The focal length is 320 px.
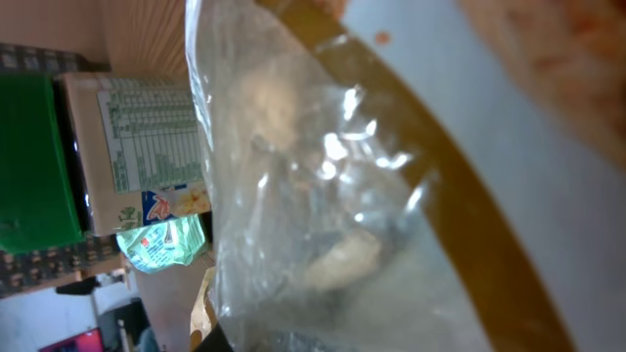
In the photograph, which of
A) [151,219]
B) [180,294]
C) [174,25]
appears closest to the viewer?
[151,219]

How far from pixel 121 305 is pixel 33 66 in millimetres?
3408

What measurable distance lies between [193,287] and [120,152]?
0.618 feet

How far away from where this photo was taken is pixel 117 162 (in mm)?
94

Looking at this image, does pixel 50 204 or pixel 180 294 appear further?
pixel 180 294

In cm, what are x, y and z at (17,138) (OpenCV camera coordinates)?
(-7.8, -1.0, 8.3)

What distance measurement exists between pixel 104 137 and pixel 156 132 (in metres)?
0.014

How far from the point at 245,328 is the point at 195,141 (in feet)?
0.222

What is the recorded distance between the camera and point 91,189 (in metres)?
0.091

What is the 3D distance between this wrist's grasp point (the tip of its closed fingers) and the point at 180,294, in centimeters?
24.5

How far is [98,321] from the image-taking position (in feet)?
9.545

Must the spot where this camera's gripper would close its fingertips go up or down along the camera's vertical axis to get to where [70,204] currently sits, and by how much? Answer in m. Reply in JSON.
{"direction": "up", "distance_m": 0.026}

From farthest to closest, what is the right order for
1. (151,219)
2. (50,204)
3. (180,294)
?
(180,294), (151,219), (50,204)

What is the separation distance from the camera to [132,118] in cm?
9.7

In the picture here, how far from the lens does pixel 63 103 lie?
9.2 cm

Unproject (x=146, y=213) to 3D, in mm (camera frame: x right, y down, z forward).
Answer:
(-55, 13, 105)

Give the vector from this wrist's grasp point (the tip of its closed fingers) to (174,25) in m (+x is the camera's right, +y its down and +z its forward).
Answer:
(-0.077, -0.119, 0.083)

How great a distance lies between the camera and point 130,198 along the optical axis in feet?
0.324

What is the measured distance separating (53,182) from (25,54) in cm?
52.9

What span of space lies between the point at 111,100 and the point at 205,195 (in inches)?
1.70

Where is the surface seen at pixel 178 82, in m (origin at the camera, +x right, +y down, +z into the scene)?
(-0.048, -0.034, 0.116)

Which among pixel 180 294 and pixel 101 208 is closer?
pixel 101 208

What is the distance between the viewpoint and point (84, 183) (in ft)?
0.297

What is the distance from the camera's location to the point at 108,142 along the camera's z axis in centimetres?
9.2

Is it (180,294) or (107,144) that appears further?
(180,294)

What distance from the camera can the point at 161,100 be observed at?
4.14 inches
